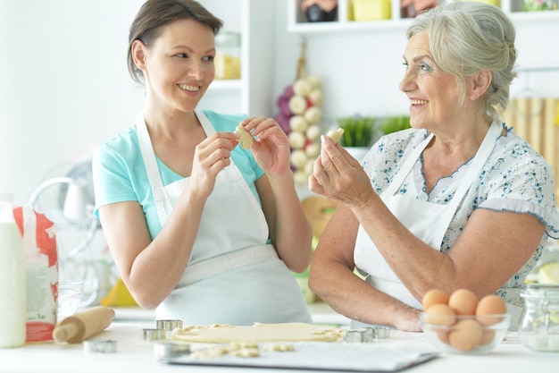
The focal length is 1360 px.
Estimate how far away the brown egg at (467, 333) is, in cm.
193.3
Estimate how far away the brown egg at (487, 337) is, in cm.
193.5
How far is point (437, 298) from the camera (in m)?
1.967
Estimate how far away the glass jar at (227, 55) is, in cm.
399.4
